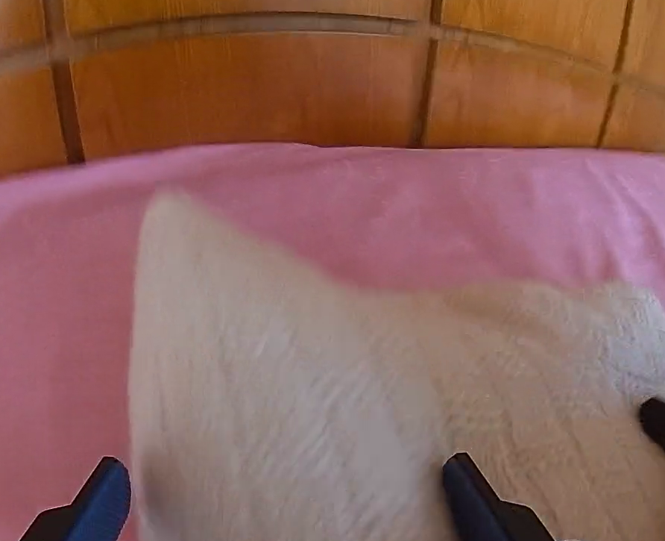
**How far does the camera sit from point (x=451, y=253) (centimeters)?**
32 centimeters.

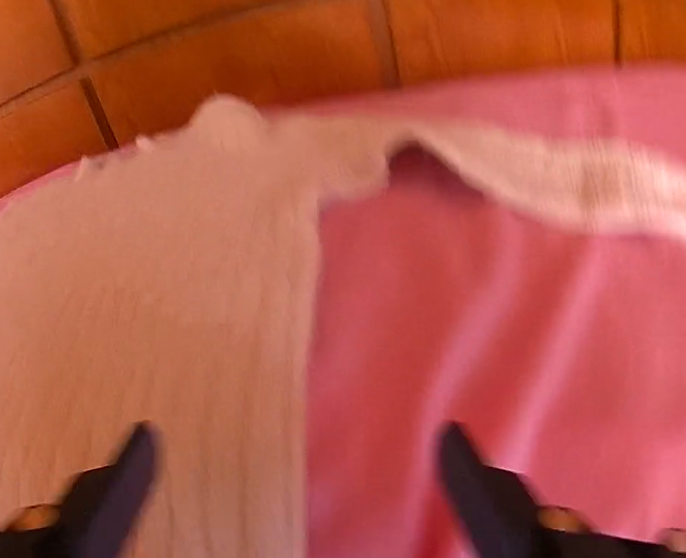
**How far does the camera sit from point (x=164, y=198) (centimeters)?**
36 centimeters.

